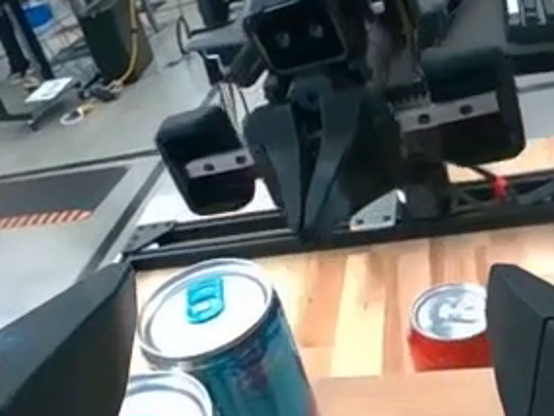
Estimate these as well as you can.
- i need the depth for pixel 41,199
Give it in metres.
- 3.128 m
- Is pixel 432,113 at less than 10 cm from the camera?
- No
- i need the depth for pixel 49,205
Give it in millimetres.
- 3064 mm
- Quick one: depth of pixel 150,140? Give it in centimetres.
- 337.0 cm
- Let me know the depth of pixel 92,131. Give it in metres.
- 3.738 m
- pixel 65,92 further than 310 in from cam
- No
